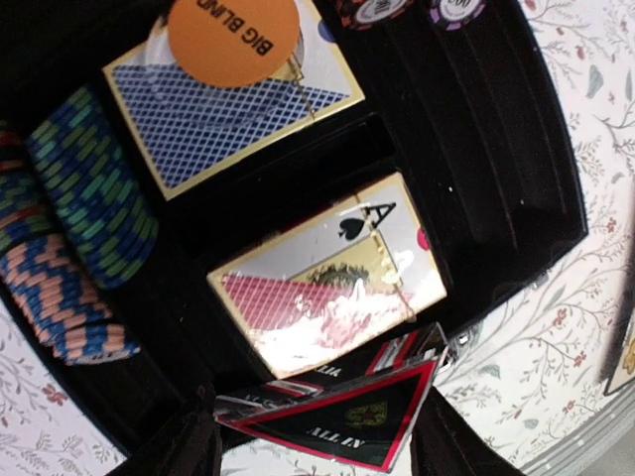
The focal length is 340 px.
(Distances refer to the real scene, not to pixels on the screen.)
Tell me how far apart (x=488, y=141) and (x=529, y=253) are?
64mm

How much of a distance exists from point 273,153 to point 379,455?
4.61 inches

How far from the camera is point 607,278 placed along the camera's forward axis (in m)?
0.212

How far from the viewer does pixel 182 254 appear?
0.132 m

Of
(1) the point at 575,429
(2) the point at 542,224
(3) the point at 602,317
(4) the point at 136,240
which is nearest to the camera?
(4) the point at 136,240

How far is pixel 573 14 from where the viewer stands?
16.1cm

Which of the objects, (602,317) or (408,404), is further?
(602,317)

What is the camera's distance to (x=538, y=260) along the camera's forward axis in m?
0.150

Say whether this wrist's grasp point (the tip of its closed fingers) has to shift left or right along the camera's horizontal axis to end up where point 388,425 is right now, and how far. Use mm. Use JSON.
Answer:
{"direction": "right", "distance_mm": 21}

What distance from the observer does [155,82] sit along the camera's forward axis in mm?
112

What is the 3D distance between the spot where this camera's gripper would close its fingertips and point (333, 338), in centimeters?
5.4

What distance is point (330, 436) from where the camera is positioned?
0.290 ft

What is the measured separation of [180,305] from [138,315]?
2.1 centimetres

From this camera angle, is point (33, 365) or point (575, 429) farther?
point (575, 429)

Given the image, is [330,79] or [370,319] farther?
[370,319]

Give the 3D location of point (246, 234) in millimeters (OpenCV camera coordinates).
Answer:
(-28, 1, 138)

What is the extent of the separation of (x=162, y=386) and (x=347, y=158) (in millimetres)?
144

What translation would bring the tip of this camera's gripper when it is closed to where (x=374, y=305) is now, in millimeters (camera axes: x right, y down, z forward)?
(26, -19, 53)

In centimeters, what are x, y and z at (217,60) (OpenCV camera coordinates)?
(-3.4, -6.1, 10.5)

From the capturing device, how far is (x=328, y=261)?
13.9 centimetres

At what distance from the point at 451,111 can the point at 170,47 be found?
0.414ft

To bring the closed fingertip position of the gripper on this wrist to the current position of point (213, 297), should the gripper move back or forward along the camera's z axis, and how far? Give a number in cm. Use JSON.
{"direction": "forward", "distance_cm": 4.2}

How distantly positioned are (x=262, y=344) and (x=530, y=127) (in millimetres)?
176

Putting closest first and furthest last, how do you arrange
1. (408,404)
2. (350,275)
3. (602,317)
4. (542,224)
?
(408,404), (350,275), (542,224), (602,317)

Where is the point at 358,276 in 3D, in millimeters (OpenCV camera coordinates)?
(19, 18, 143)

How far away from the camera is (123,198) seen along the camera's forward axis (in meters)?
0.113

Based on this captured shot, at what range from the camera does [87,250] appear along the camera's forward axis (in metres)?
0.110
